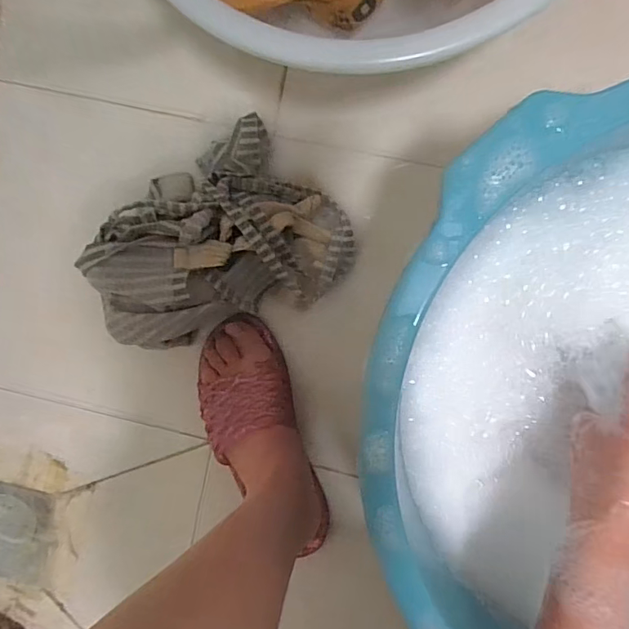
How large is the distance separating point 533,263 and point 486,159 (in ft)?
0.316

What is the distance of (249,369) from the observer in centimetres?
43.0

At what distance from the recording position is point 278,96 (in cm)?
44.2

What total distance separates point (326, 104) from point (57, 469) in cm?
44.6

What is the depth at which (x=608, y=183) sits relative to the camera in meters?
0.294

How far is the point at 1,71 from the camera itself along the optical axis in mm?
458

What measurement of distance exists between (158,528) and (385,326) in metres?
0.361

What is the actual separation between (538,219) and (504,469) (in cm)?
17.9

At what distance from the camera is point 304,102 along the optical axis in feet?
1.437

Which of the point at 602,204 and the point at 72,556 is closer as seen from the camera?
the point at 602,204

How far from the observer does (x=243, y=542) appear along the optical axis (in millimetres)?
309

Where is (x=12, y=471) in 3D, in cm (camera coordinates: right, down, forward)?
(-30.9, 16.1, 49.7)

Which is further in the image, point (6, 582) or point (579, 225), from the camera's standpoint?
point (6, 582)

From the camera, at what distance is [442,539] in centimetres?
34.4

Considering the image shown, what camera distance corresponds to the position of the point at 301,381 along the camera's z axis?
0.474 meters

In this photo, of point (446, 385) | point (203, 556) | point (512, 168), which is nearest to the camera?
point (512, 168)

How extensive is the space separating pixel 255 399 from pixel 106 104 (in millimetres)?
313

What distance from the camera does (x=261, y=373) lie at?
16.92 inches

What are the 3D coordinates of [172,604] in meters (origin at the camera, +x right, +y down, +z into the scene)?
(-0.067, 0.138, 0.231)

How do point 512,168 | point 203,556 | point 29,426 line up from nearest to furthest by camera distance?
point 512,168 < point 203,556 < point 29,426

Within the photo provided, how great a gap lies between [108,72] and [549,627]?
21.22 inches

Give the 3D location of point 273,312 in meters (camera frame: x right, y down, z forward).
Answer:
(-0.038, -0.002, 0.451)

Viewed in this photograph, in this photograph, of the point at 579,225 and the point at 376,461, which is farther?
the point at 579,225
